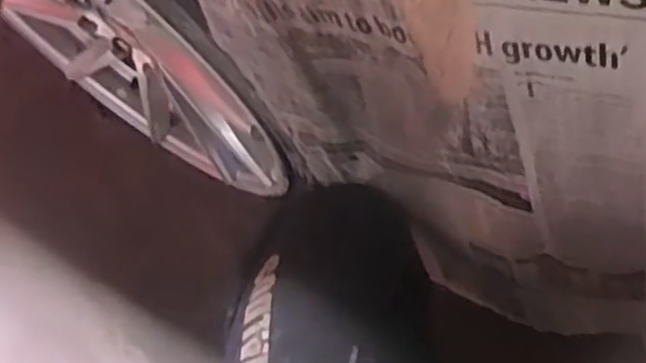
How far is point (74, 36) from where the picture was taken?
3.188 feet

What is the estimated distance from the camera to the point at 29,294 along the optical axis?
38.98 inches

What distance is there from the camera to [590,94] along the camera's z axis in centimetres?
35.7

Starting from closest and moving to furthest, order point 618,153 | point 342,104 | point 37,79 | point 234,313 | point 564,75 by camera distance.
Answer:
point 564,75 → point 618,153 → point 342,104 → point 234,313 → point 37,79

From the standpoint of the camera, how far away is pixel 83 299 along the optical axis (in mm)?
993

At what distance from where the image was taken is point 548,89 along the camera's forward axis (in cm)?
37.2

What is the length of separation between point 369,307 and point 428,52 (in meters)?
0.27

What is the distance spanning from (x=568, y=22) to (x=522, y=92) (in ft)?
0.20

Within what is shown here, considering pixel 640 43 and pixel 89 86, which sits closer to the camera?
pixel 640 43

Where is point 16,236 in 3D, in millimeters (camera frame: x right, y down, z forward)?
(-429, 79, 1044)

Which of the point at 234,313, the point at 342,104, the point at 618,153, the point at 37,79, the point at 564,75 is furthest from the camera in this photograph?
the point at 37,79

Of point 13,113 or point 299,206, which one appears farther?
point 13,113

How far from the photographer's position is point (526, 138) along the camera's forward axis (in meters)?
0.42

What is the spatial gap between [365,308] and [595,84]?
0.31 metres

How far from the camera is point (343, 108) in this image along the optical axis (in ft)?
1.73

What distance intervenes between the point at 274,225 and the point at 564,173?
31.9cm

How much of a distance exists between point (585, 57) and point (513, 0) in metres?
0.04

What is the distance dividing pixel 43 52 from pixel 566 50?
770 mm

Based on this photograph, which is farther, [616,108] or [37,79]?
[37,79]

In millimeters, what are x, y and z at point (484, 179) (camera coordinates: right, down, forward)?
(114, -2, 490)

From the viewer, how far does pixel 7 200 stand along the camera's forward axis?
1.03 m

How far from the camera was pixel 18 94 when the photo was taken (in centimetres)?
96.8

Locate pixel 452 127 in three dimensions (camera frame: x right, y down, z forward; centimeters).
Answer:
(8.2, -3.4, 44.5)
